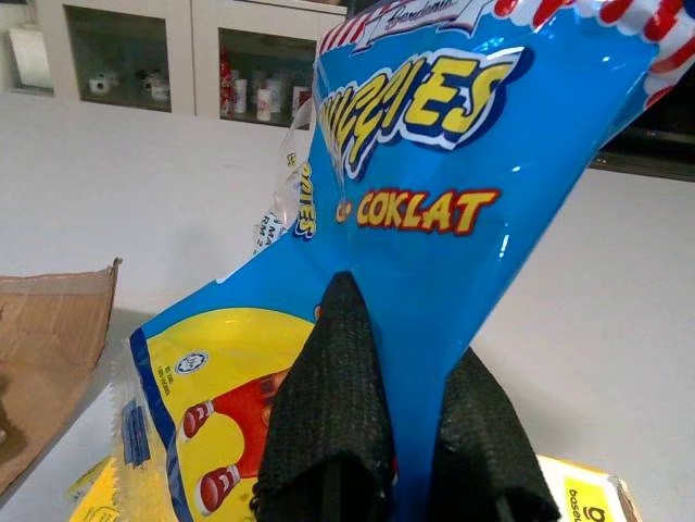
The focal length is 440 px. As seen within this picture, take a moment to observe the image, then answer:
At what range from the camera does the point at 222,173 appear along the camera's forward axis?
1.582 feet

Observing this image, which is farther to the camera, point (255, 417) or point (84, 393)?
point (84, 393)

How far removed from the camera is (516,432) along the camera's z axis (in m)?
0.06

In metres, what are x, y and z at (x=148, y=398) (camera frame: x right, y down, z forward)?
(-0.057, 0.041, 0.125)

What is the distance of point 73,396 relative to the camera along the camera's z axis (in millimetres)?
200

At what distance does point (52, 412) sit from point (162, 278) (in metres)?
0.12

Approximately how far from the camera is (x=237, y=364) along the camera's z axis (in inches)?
4.70

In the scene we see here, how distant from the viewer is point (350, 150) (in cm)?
11.6

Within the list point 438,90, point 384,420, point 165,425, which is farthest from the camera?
point 165,425

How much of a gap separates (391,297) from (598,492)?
15.5 cm

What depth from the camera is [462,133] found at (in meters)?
0.07

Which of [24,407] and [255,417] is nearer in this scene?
[255,417]

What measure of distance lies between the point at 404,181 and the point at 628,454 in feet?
0.76

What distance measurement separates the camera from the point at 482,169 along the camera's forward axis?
0.223 feet

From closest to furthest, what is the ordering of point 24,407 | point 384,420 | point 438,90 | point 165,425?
1. point 384,420
2. point 438,90
3. point 165,425
4. point 24,407

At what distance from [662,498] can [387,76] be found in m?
0.23

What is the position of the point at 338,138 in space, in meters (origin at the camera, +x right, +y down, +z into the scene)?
(-0.003, -0.033, 0.125)

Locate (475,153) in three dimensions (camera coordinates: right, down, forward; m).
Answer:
(0.020, -0.016, 0.070)

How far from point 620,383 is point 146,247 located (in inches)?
13.32

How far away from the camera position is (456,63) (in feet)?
0.27

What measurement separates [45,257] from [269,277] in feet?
0.79

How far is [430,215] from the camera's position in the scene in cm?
7.3
